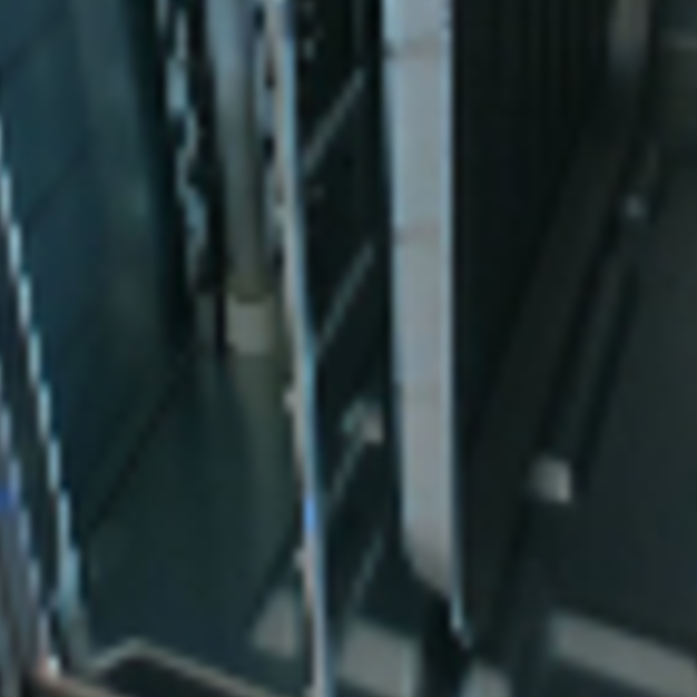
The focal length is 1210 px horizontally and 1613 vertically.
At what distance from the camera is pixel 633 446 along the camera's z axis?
0.972ft

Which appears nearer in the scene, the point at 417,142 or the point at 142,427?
the point at 417,142

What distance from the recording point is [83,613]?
269 millimetres

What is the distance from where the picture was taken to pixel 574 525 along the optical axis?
281 millimetres

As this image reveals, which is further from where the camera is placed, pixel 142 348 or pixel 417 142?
pixel 142 348

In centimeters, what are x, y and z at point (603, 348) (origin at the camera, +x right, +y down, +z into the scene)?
(6.5, 0.0, 31.8)

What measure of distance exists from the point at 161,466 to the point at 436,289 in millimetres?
107

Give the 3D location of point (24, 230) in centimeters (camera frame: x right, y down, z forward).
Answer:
(-6.6, -1.8, 24.5)

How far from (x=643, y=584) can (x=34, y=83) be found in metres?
0.153

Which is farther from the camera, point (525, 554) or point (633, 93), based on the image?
point (633, 93)

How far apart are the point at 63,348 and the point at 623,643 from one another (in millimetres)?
130

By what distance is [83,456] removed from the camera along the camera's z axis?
10.89 inches

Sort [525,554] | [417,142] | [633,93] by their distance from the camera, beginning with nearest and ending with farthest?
1. [417,142]
2. [525,554]
3. [633,93]

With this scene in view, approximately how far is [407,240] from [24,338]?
8.5 centimetres

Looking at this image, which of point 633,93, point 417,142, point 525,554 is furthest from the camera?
point 633,93

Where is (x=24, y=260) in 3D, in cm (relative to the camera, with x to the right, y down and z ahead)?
(-6.6, -1.4, 24.6)

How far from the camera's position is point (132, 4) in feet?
0.920

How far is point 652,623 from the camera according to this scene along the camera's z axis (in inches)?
10.41

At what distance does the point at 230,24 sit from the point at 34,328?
0.077 meters

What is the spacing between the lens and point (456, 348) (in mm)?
222

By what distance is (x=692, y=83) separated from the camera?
15.25 inches

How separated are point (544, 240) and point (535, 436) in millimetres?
47

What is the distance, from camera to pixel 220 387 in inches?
12.29
